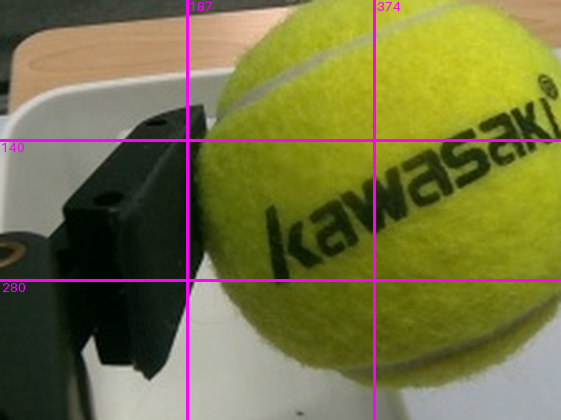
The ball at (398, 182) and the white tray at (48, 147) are 16 cm apart.
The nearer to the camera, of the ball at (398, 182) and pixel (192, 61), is the ball at (398, 182).
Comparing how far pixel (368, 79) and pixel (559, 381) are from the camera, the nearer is pixel (368, 79).
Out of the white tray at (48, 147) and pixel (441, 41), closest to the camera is pixel (441, 41).
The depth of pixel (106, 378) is 23 cm.
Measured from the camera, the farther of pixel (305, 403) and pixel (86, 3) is pixel (86, 3).
